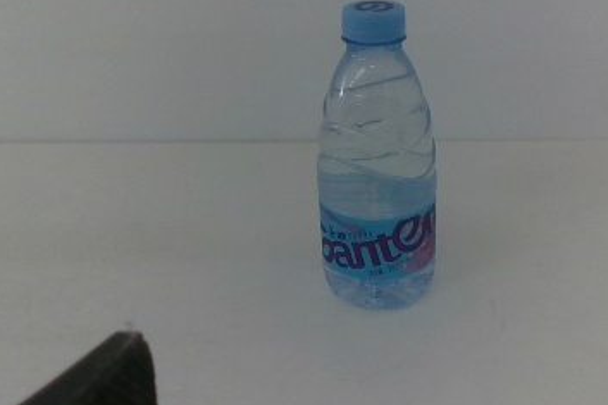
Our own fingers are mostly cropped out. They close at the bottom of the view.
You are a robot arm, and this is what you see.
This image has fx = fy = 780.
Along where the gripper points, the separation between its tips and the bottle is 28.2 cm.
